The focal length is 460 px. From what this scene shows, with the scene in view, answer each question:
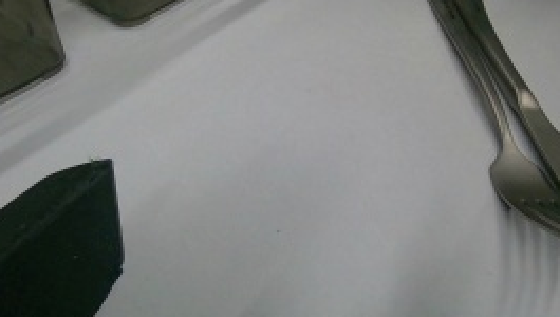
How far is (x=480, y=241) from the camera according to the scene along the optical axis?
0.158 meters

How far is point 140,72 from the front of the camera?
0.664ft

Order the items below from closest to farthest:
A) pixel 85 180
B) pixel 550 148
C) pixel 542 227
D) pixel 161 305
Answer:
pixel 85 180 < pixel 161 305 < pixel 542 227 < pixel 550 148

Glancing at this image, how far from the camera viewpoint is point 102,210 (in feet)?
0.255

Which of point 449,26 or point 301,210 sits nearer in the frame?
point 301,210

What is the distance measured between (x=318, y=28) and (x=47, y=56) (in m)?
0.125

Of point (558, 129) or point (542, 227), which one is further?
point (558, 129)

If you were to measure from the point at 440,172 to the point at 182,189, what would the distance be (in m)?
0.098

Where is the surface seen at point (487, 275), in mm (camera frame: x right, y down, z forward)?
(69, 39, 149)

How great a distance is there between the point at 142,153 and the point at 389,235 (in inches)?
3.73

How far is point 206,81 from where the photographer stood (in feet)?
0.663

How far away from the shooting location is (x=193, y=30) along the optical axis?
0.737 ft

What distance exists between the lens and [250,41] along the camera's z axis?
0.732ft

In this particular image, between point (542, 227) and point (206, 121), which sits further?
point (206, 121)

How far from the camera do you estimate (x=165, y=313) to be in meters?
0.136

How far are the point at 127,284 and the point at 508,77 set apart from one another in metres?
0.185

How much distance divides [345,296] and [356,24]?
151 mm

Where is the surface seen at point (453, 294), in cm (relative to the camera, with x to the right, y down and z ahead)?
(5.5, 4.3, 14.5)

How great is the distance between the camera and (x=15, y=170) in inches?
6.47

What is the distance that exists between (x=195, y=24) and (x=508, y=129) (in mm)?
154

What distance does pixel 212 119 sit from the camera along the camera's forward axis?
0.614ft

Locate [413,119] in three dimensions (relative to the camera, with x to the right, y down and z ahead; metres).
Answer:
(0.058, -0.017, 0.195)

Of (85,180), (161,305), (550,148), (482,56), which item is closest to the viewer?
(85,180)
